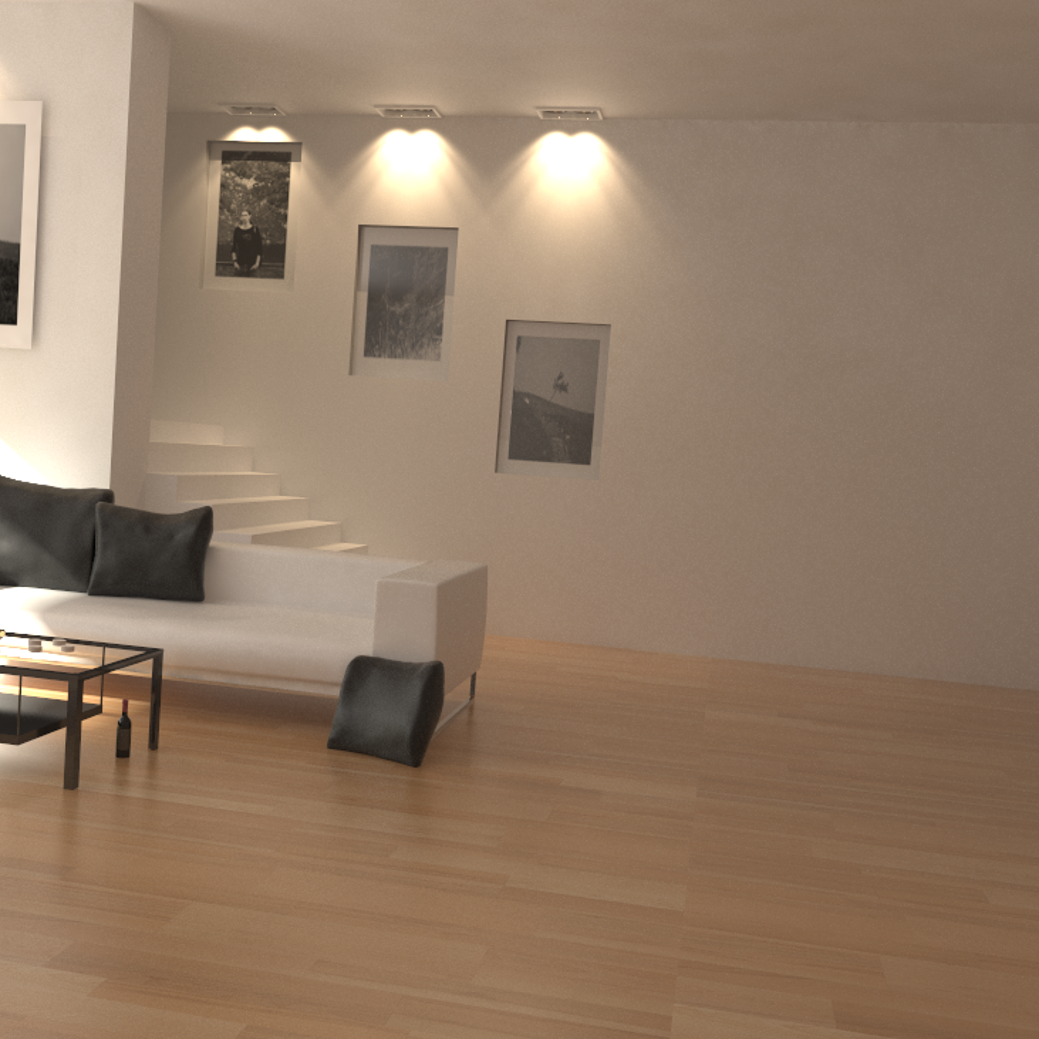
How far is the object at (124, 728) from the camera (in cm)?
513.7
